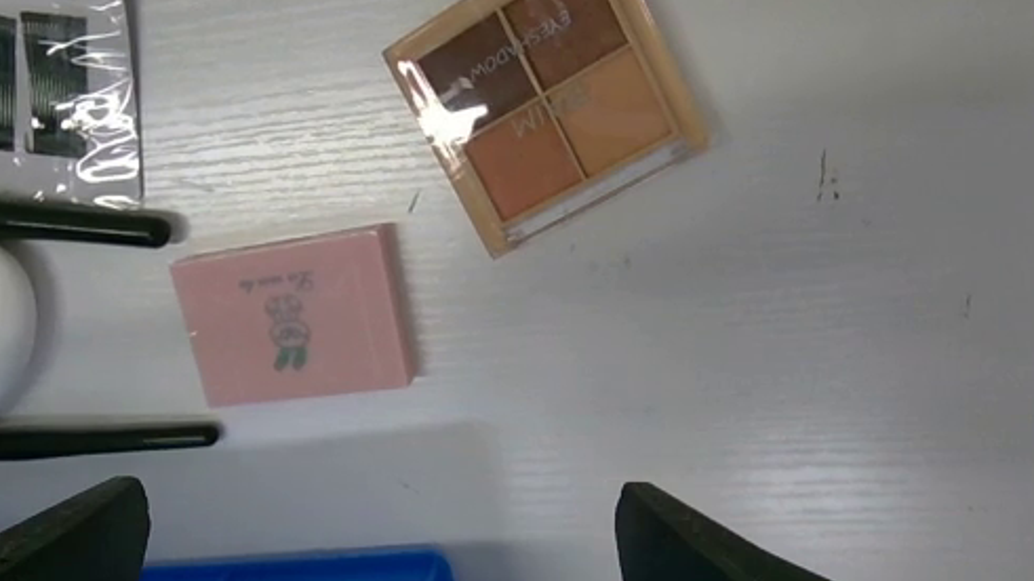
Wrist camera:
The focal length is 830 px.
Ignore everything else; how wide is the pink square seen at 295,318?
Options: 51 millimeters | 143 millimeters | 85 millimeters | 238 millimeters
51 millimeters
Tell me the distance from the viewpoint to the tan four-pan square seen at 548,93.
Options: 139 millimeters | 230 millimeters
230 millimeters
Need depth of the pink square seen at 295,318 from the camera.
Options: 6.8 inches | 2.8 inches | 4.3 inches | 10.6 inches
10.6 inches
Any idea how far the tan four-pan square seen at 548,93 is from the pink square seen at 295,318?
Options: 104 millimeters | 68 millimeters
104 millimeters
